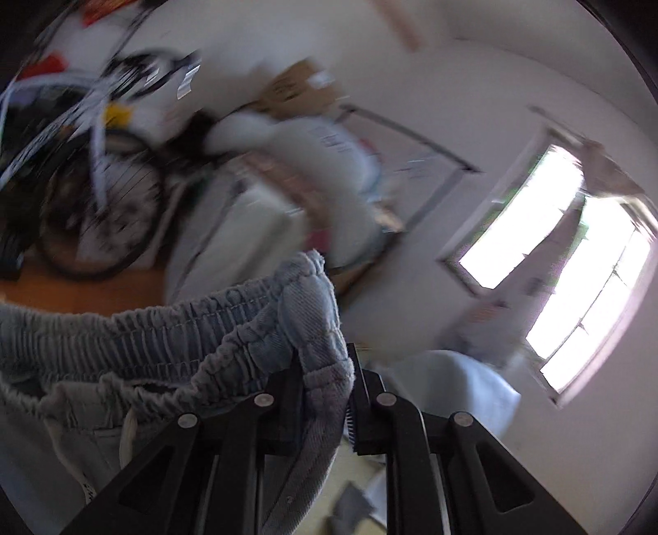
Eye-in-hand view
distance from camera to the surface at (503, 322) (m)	0.93
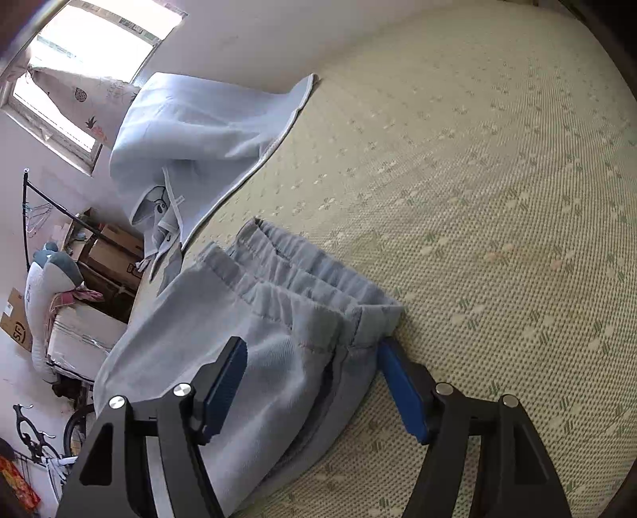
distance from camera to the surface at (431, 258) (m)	0.13
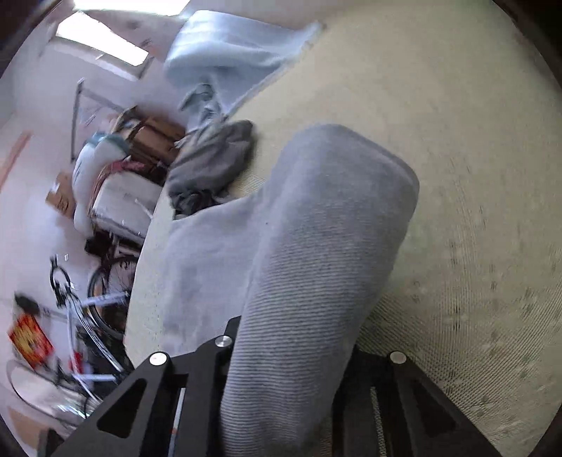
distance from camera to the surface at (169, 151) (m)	1.28
